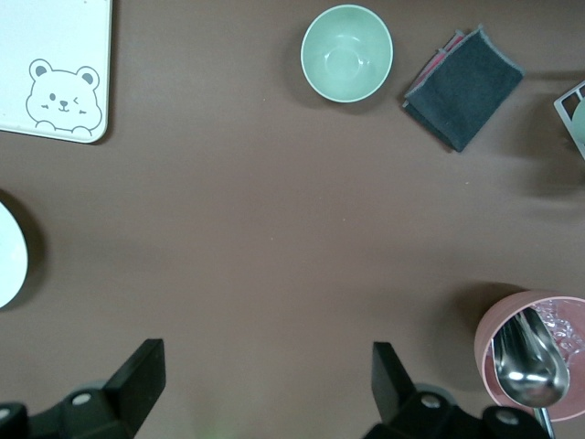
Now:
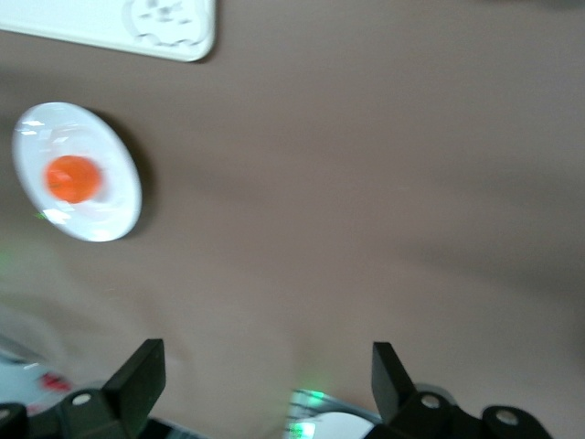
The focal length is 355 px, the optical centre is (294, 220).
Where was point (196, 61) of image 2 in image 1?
[90, 143]
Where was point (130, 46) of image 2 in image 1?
[26, 129]
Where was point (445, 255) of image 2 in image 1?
[307, 291]
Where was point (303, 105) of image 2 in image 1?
[183, 177]
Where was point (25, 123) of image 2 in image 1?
out of view
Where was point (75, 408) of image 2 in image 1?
on the gripper
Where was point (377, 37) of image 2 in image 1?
[236, 128]
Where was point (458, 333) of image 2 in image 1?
[327, 358]
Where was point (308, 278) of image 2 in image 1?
[197, 327]
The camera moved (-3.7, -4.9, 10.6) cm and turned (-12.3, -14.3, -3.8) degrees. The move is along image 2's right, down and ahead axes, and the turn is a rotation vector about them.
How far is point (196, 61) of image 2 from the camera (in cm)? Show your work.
In image 1: (90, 143)
Lens distortion: small
With the camera's turn undone = (90, 143) rotated by (12.3, 14.3, 3.8) degrees = (193, 60)
Disparity in x = 193 - 196 = -3 px, too small to triangulate
Depth ≈ 45.8 cm
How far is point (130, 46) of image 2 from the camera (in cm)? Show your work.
In image 1: (26, 129)
Lens distortion: small
With the camera's turn undone = (26, 129) rotated by (12.3, 14.3, 3.8) degrees = (139, 47)
Disparity in x = 139 - 130 = 9 px, too small to triangulate
Depth ≈ 47.3 cm
